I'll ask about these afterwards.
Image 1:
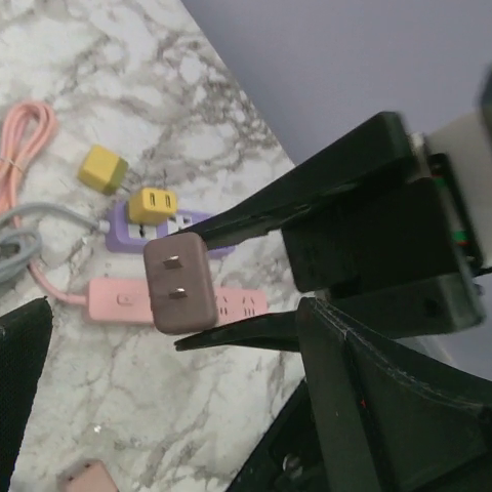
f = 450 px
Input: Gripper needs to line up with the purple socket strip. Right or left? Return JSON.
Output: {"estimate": "left"}
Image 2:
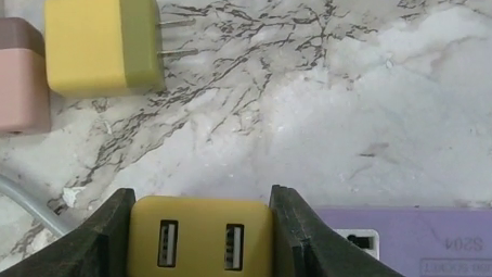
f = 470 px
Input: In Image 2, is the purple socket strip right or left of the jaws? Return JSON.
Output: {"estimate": "right"}
